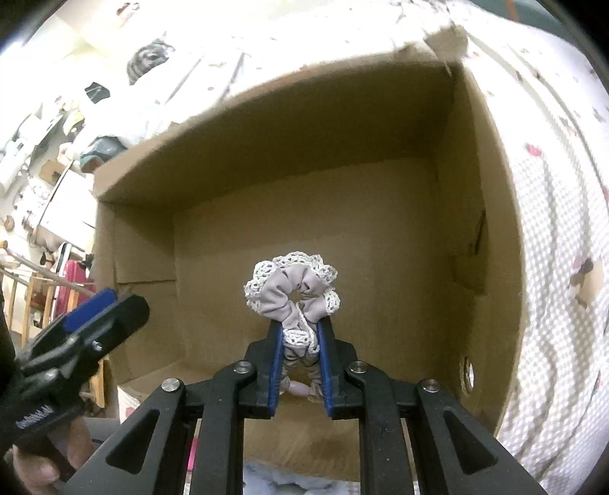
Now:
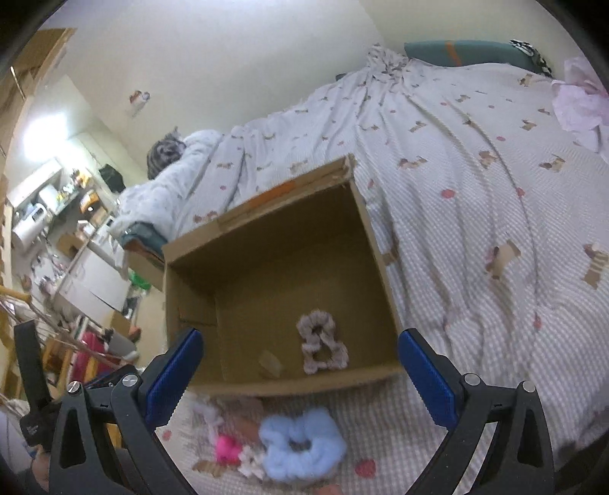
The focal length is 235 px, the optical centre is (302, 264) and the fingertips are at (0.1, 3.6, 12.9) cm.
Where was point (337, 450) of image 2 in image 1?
out of view
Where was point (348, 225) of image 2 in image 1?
[419, 141]
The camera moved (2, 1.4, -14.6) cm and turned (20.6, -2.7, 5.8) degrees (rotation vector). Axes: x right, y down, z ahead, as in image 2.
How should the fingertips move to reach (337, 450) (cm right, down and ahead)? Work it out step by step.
Same point in image 1: out of view, so can't triangulate
Depth ≈ 16.6 cm
Right of the camera ≈ 3.2 cm
Down from the camera ≈ 17.4 cm
Offset = (right, down, depth) − fingertips = (3.2, 17.4, 16.6) − (0.1, 3.6, 12.9) = (3.1, 13.8, 3.7) cm
Would the fingertips close on that exact spot? no
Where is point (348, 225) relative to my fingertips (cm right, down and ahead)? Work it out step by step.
Same point in image 1: (419, 141)
Lens distortion: too large to triangulate
Depth ≈ 29.8 cm
Right of the camera = (x − centre x) × depth / focal length = (348 − 302) × 29.8 / 235 = 5.8 cm
Down from the camera = (y − centre y) × depth / focal length = (225 − 264) × 29.8 / 235 = -4.9 cm
Offset = (right, down, depth) − fingertips = (5.8, -4.9, 29.8) − (0.1, 3.6, 12.9) = (5.7, -8.5, 16.9) cm
Would the fingertips close on that exact spot? no
